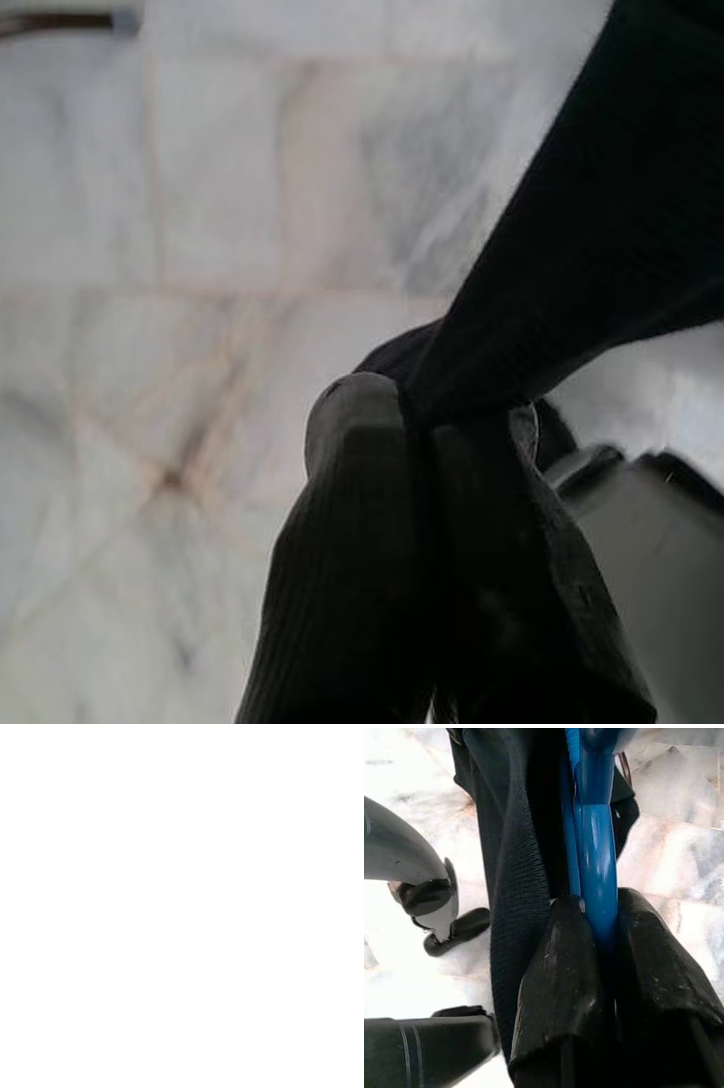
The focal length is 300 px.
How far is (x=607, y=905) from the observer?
0.078m

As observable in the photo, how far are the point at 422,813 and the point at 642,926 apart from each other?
40.24 inches

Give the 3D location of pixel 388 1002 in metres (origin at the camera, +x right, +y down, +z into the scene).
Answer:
(-0.399, 0.244, 0.812)

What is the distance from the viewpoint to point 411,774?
3.286 feet

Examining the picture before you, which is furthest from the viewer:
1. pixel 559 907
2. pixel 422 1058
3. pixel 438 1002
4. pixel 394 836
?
pixel 438 1002

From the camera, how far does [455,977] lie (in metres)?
0.811

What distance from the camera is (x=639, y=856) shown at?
0.911 metres

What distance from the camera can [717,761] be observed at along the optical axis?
1010 millimetres

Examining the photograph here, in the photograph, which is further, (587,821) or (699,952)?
(699,952)

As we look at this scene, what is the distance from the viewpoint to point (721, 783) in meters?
0.985

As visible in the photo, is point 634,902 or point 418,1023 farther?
point 418,1023

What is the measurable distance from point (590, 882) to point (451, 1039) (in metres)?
0.339

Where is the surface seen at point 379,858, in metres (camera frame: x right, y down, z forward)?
(-0.184, -0.055, 0.353)

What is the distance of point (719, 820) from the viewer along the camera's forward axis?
942 millimetres

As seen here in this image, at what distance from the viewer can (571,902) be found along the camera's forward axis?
8.4 centimetres

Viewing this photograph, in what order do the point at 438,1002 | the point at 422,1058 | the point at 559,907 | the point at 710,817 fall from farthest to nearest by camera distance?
the point at 710,817 > the point at 438,1002 > the point at 422,1058 > the point at 559,907

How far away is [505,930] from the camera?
0.089 metres

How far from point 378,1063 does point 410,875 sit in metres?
0.235

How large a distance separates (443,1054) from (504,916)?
30.4 cm

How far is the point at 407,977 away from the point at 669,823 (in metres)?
0.887

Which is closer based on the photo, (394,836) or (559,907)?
(559,907)

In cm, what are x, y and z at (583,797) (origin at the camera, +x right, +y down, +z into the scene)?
(1.1, -3.0, 8.3)

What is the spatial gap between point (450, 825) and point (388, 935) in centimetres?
36.6
